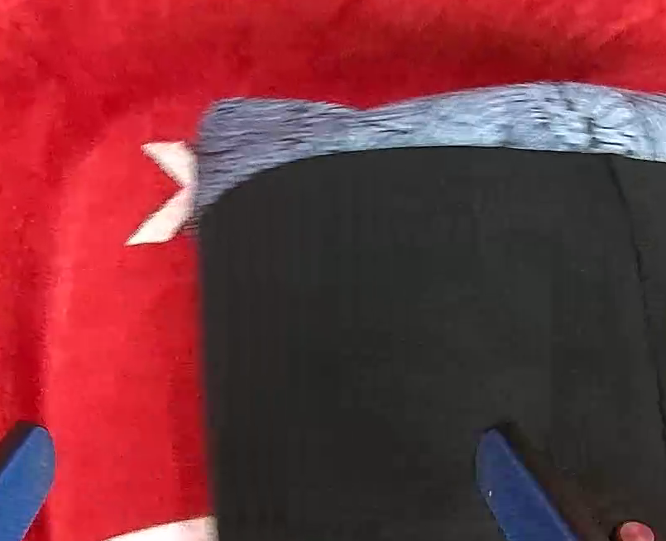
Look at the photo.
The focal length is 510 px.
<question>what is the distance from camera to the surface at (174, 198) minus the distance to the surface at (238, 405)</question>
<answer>2.6 in</answer>
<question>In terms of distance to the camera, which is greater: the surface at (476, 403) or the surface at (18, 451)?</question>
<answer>The surface at (476, 403)</answer>
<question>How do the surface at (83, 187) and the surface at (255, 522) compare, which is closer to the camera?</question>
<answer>The surface at (255, 522)</answer>
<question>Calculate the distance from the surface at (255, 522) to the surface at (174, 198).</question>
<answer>5.4 in</answer>
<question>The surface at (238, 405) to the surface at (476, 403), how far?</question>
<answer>2.8 in</answer>
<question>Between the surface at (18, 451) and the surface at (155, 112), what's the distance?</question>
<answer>6.8 in</answer>
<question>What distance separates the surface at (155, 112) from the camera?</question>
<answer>8.5 in</answer>
